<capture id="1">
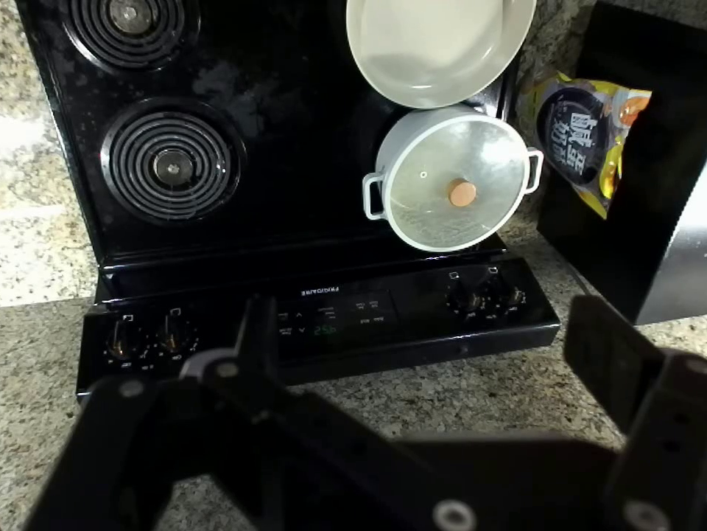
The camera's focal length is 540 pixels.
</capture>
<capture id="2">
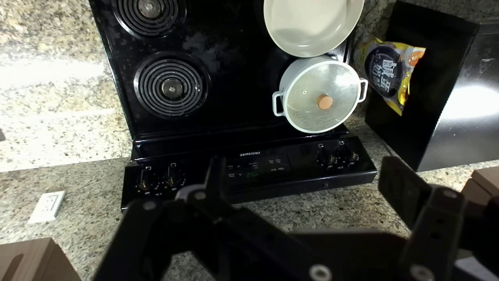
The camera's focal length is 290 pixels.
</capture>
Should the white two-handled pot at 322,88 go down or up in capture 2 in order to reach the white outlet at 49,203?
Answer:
down
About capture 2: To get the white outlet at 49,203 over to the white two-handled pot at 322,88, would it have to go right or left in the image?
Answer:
right
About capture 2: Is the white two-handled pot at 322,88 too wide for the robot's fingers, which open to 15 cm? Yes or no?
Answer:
Yes.
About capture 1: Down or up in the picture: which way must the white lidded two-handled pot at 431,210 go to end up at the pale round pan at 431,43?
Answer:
up
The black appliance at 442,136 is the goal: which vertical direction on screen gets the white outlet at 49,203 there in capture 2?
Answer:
up
